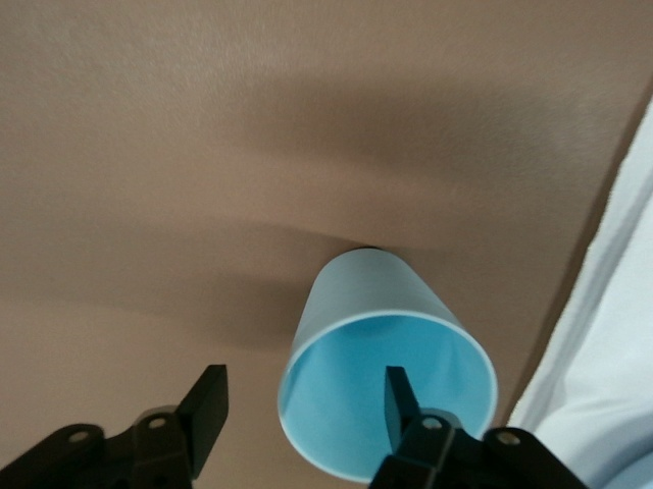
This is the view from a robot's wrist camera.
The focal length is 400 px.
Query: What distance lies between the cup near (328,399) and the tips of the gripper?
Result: 0.014 m
